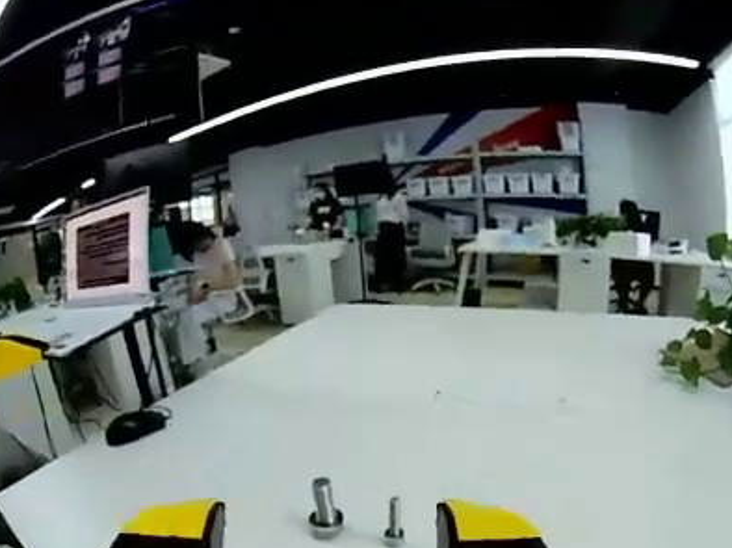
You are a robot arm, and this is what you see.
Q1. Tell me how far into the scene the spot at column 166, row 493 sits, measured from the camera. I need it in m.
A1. 0.389 m.

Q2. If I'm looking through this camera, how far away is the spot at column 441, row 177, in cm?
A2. 589.0 cm.

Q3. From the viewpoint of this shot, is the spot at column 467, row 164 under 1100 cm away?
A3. Yep.

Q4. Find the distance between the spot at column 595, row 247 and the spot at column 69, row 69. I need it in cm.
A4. 350.7 cm.

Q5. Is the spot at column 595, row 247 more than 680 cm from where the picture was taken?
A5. Nope.

